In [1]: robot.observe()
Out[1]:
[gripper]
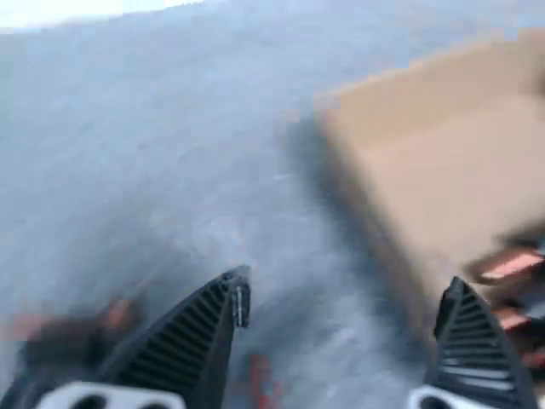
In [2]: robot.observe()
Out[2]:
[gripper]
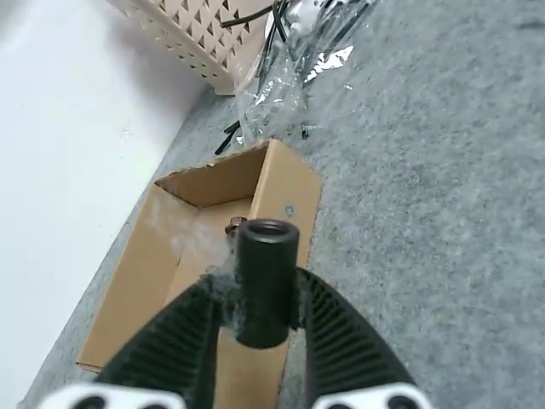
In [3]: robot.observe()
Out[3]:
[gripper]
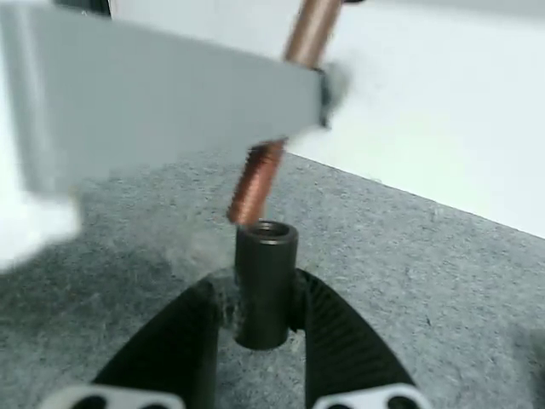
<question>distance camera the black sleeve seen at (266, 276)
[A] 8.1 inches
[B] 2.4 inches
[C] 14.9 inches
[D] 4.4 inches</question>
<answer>D</answer>
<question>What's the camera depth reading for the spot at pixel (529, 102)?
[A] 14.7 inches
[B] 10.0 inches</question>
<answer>A</answer>
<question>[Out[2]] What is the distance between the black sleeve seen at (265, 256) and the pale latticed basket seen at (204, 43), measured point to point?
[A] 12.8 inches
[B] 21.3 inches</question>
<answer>A</answer>
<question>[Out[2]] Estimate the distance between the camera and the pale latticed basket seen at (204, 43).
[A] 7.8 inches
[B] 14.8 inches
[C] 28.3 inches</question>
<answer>B</answer>
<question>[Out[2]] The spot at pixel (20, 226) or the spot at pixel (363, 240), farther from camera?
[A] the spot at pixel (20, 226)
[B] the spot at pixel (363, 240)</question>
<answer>A</answer>
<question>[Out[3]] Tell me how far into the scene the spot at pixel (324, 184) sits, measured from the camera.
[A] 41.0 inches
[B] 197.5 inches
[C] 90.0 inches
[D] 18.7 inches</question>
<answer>D</answer>
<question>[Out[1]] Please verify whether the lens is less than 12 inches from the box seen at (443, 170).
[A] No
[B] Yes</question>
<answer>B</answer>
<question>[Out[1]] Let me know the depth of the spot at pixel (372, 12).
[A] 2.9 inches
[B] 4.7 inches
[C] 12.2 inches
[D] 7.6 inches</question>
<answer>C</answer>
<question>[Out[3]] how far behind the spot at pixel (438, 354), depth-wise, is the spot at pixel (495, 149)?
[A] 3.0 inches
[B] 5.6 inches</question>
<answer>B</answer>
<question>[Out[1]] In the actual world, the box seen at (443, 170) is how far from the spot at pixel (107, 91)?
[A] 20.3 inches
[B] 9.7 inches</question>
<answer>B</answer>
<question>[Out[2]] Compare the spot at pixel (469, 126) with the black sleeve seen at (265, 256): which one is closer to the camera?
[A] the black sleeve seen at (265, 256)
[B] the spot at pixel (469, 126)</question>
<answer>A</answer>
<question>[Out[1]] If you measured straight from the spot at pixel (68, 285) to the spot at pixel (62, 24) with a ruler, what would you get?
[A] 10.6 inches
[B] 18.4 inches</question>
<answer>A</answer>
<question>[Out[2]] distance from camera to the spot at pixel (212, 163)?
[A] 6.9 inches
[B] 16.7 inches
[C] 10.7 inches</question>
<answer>C</answer>
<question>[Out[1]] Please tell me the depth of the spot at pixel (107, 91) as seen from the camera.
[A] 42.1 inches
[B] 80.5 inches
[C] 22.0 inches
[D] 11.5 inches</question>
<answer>D</answer>
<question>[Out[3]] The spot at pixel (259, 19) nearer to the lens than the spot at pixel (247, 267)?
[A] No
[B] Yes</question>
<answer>A</answer>
